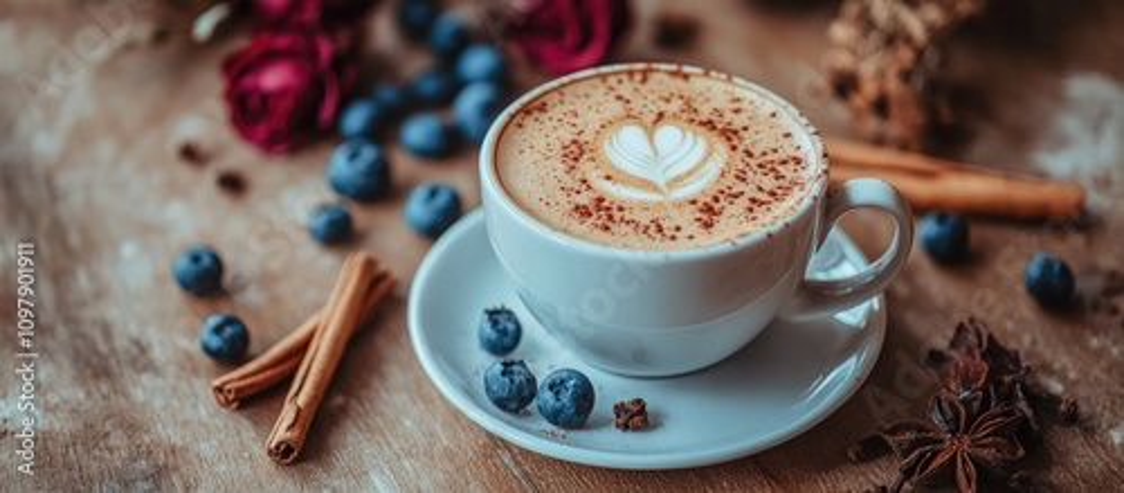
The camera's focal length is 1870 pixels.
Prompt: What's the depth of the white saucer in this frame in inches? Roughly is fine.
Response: 22 inches.

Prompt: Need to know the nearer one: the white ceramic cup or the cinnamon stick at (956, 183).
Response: The white ceramic cup.

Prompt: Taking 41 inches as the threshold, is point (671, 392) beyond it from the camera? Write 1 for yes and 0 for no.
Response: 0

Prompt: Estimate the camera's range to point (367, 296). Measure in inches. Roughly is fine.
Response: 24 inches.

